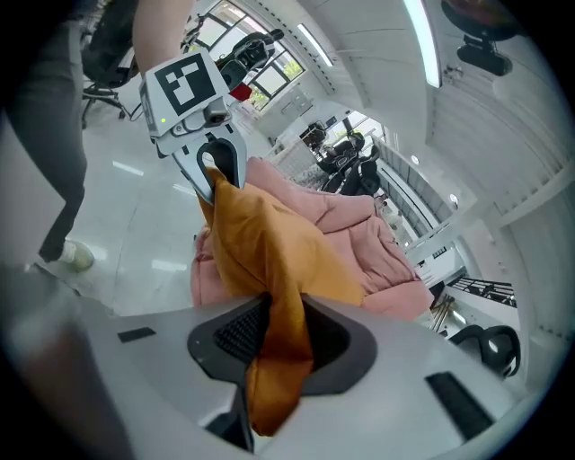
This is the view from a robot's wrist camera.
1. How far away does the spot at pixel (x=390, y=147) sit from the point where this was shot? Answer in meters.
1.709 meters
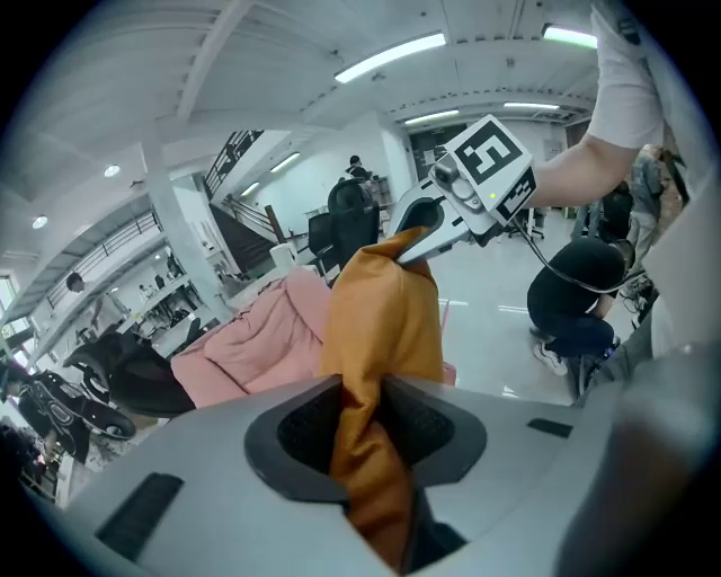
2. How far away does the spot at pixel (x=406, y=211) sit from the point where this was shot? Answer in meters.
0.204 meters
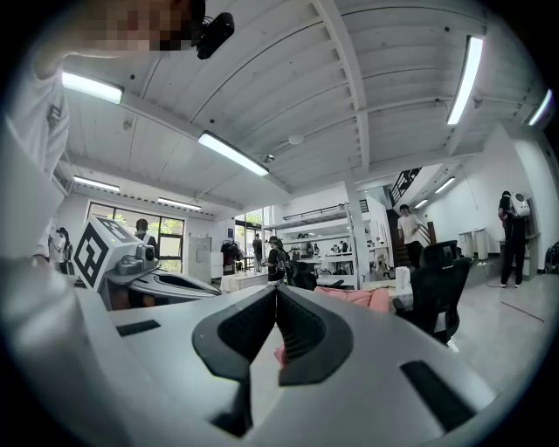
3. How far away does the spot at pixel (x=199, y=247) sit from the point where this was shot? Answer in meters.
4.366 meters
